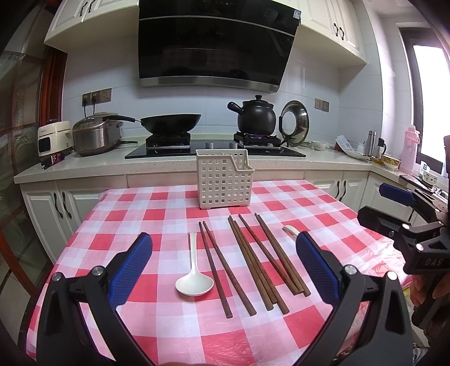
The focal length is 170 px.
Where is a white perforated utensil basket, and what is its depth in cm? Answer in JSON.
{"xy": [224, 172], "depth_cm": 43.3}
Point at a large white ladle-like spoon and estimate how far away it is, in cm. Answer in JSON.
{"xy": [194, 283], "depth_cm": 22.5}
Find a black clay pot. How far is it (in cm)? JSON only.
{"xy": [256, 118], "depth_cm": 81.3}
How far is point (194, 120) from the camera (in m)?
0.766
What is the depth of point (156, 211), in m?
0.441
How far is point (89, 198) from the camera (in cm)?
56.0
